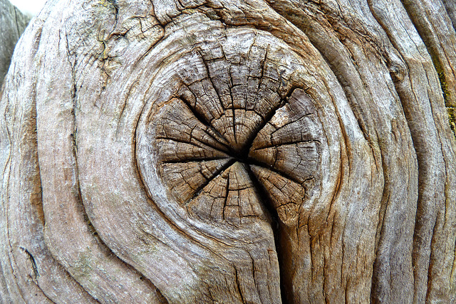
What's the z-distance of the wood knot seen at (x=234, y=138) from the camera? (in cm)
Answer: about 16.0 cm
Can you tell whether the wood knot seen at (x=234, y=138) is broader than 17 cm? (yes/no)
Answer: no
